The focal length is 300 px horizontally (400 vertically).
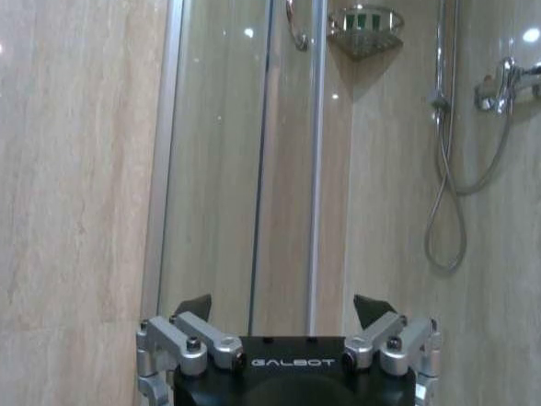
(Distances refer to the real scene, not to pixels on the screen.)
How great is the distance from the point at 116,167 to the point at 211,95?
247 millimetres

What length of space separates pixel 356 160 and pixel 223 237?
2.807 ft

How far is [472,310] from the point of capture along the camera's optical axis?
3.031 feet

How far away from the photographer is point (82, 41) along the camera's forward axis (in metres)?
0.620

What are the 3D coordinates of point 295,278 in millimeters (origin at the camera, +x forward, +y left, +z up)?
(430, -36, -81)

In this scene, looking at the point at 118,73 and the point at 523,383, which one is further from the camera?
the point at 523,383

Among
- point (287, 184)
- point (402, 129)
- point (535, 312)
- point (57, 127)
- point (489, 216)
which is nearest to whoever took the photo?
point (287, 184)

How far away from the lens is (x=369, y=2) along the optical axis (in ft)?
4.206

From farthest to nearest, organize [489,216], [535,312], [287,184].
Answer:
[489,216]
[535,312]
[287,184]

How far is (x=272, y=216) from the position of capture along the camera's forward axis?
454 mm

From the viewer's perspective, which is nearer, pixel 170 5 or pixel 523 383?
pixel 170 5

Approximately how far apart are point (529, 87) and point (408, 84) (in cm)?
35.8

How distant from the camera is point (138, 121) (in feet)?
2.274

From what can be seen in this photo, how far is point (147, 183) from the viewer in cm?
70.8

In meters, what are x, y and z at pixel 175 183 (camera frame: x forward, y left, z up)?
(0.698, 0.224, 0.034)

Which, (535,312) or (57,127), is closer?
(57,127)

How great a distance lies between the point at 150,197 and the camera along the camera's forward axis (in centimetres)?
71.1

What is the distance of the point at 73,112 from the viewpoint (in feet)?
1.999

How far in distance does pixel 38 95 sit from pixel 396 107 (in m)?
1.111

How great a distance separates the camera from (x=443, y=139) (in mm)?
1024

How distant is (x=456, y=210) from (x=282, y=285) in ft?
2.649

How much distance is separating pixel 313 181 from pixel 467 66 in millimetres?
874

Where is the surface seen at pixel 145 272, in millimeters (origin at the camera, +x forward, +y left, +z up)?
(700, 296, -124)
